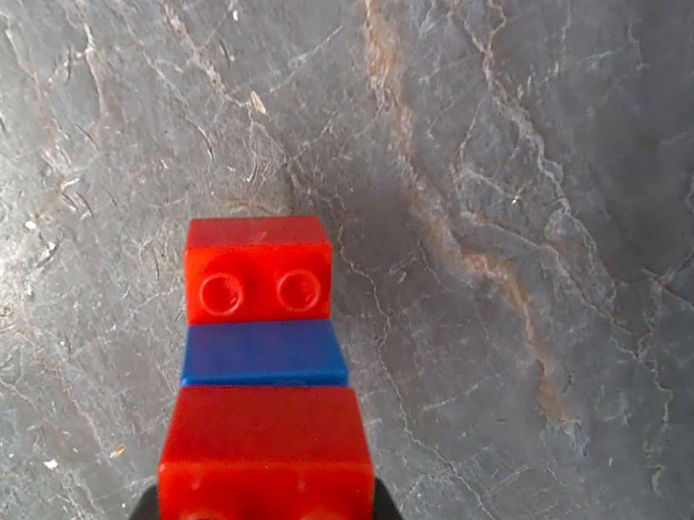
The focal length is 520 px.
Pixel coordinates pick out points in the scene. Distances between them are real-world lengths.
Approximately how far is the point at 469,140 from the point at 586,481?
0.484ft

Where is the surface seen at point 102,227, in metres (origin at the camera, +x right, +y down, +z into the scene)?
(-0.078, -0.010, 0.153)

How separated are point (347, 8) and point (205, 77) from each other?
0.04m

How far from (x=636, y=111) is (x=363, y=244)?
0.307 ft

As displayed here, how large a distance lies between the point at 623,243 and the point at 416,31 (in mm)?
102

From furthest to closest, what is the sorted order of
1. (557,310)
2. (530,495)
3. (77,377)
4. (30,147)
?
1. (530,495)
2. (557,310)
3. (77,377)
4. (30,147)

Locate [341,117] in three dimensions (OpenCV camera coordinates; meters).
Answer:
(-0.003, -0.041, 0.158)

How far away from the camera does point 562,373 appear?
212 mm

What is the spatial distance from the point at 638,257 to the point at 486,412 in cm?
7.4

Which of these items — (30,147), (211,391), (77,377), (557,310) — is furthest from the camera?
(557,310)

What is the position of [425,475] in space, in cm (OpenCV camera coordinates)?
(2.9, 7.9, 21.7)

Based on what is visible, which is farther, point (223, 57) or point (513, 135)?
point (513, 135)

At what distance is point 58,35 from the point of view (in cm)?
13.1

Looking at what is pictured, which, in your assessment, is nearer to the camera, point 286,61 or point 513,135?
point 286,61

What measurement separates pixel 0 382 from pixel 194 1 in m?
0.14

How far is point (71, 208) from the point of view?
0.15 meters

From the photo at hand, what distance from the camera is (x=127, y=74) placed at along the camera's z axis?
0.14 meters

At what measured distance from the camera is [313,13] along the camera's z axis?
0.14 meters

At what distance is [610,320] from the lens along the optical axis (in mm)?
207

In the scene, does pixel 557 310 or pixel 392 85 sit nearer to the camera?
pixel 392 85

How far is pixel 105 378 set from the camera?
172 mm

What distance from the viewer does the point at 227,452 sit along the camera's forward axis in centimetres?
7.4

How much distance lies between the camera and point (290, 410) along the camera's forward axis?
85 mm
